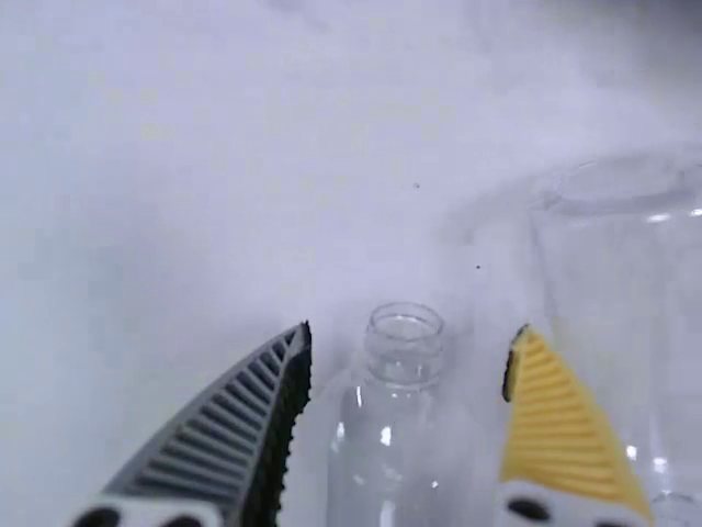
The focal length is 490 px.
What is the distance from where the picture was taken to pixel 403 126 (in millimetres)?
130

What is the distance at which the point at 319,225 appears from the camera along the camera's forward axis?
14.2 centimetres

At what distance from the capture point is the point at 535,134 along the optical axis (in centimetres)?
12.7

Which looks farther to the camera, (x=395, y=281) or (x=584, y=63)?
(x=395, y=281)

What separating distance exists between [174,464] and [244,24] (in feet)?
0.344

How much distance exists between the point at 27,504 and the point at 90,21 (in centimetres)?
17.9

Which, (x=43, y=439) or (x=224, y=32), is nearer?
(x=224, y=32)

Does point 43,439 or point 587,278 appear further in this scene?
point 43,439

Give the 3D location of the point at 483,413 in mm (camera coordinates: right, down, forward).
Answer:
(40, 46, 154)

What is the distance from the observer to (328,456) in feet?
0.548

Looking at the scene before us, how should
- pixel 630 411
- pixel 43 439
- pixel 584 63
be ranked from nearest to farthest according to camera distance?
1. pixel 584 63
2. pixel 630 411
3. pixel 43 439

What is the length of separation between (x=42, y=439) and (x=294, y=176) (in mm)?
138

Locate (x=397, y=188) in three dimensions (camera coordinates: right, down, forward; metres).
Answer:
(0.012, -0.021, 0.136)

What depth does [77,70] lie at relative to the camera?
0.137 metres

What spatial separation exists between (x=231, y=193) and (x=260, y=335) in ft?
0.148

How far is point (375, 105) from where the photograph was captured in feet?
0.426

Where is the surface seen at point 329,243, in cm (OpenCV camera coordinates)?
(-0.7, -0.6, 14.3)

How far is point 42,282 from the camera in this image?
15.9 cm

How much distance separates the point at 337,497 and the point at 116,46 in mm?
155

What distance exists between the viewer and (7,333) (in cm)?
16.7

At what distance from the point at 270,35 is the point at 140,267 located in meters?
0.079

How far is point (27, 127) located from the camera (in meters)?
0.144

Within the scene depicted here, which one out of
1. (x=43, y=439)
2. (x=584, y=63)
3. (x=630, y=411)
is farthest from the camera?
(x=43, y=439)
